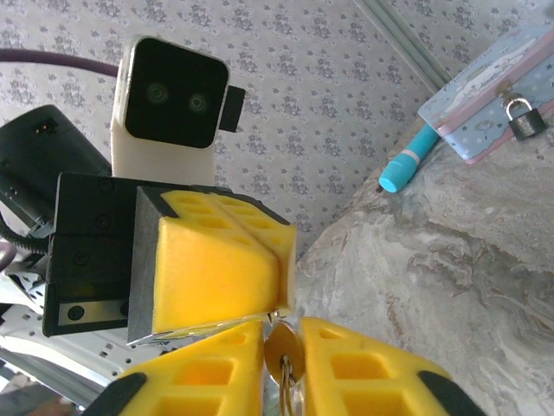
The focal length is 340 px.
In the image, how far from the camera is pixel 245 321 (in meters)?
0.092

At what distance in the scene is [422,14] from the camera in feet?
2.311

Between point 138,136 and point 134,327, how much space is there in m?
0.079

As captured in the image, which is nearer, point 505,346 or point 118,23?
point 505,346

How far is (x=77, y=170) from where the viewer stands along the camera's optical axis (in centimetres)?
19.7

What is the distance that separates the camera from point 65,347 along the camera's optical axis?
367mm

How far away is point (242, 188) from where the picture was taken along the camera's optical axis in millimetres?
728

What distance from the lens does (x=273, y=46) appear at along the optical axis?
72.1 cm

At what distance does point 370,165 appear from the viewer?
0.790 metres

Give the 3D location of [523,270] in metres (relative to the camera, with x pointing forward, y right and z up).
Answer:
(0.301, 0.221, -0.056)

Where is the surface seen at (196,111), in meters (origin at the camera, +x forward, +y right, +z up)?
(0.154, -0.037, 0.044)

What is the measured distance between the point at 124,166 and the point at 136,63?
0.045 m

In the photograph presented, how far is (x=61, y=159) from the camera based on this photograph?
7.57 inches

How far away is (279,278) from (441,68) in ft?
2.799

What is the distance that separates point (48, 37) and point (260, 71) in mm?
405

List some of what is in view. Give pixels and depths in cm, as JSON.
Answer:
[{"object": "tin", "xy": [485, 95], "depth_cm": 42.5}, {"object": "key", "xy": [283, 355], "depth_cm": 8.4}]

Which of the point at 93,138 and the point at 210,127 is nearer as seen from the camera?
the point at 210,127

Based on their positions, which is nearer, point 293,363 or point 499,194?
point 293,363
